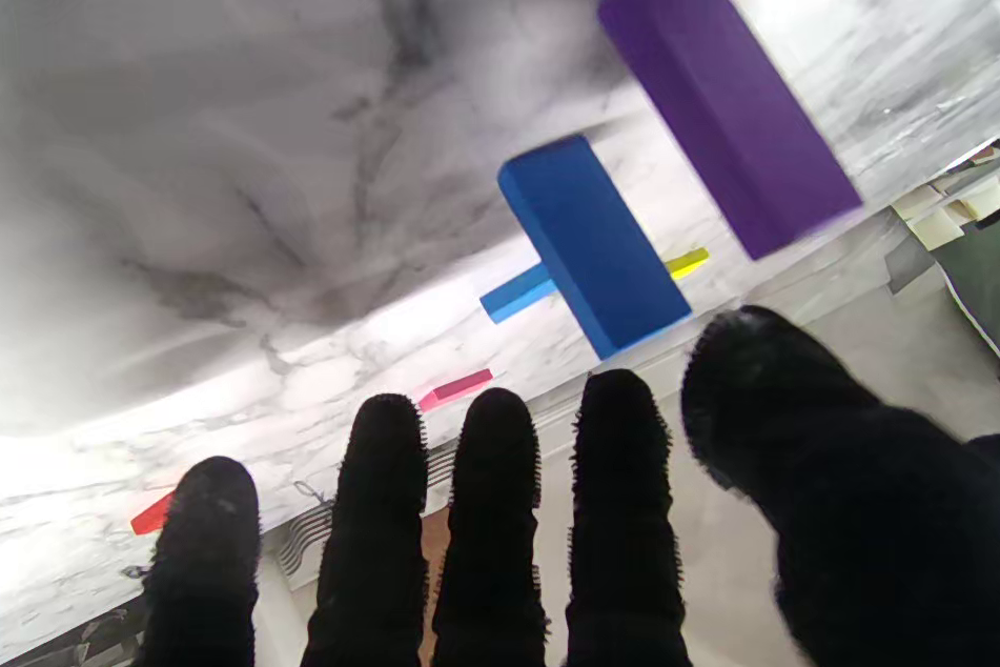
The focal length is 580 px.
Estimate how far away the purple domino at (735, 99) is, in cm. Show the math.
True size: about 1.7 cm
Edges: (675, 139), (779, 72)
Size in the image = sqrt((779 - 675)^2 + (139 - 72)^2) = 124 px
Depth = focal length * true size / size in the image = 580 * 1.7 / 124 = 8.0 cm
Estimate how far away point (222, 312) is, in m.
0.11
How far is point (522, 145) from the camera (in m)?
0.11
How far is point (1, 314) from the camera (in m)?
0.08
